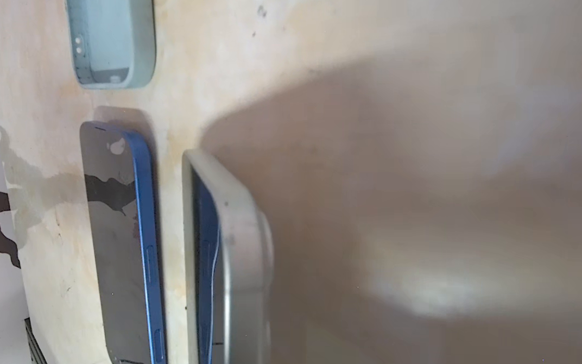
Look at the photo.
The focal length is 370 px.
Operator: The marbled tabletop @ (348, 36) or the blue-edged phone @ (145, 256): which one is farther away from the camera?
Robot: The blue-edged phone.
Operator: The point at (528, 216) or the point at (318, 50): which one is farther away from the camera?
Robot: The point at (318, 50).
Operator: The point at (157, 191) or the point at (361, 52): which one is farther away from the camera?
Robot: The point at (157, 191).
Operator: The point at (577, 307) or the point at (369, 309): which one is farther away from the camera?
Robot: The point at (369, 309).
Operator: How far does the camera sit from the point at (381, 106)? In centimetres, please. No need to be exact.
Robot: 8 cm.
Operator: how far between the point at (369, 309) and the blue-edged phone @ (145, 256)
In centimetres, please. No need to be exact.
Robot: 10 cm.
